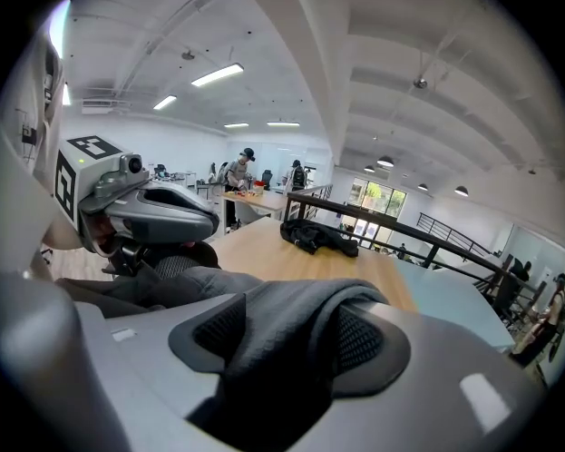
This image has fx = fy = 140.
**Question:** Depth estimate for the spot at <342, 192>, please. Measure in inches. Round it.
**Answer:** around 262 inches

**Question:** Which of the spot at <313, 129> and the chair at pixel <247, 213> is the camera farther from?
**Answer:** the spot at <313, 129>

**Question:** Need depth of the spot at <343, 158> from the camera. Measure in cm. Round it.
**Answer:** around 589 centimeters

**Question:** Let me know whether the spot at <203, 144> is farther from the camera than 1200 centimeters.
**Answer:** nope

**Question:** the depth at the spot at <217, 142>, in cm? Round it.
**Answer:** around 555 centimeters

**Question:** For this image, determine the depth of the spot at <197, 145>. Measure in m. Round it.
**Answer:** around 4.86 meters

